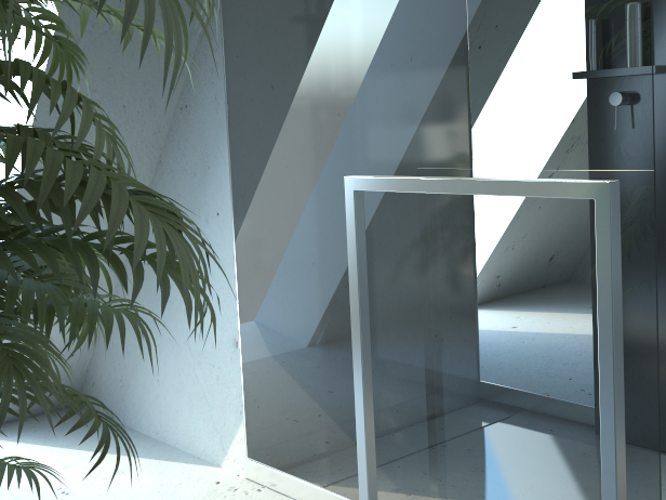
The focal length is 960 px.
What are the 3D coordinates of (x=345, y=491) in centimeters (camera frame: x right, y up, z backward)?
(3, -59, -239)

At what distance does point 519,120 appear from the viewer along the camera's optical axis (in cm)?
186

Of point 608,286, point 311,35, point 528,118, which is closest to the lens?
point 608,286

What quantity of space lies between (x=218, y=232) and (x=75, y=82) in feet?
1.84

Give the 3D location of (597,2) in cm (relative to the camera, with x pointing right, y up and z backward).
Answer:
(46, 43, -171)

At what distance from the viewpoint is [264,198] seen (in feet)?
8.12

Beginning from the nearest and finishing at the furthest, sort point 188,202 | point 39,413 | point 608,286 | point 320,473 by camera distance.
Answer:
point 608,286 < point 320,473 < point 188,202 < point 39,413

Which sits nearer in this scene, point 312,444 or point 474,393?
point 474,393

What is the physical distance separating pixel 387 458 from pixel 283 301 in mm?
478

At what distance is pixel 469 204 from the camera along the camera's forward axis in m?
1.98

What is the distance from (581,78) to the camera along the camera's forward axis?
68.9 inches

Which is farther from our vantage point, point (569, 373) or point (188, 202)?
point (188, 202)

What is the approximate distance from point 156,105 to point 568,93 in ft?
4.26

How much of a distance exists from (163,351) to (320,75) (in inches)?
43.8

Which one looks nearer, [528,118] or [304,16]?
[528,118]

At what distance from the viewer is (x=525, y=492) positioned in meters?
1.97

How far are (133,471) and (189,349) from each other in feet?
1.26

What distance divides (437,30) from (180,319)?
128 centimetres

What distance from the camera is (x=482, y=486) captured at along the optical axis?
2.06m

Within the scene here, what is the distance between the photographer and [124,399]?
317 cm

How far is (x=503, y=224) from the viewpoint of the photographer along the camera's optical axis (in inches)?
75.7

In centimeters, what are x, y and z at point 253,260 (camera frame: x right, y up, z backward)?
(-21, -3, -254)

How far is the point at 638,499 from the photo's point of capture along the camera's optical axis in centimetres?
179
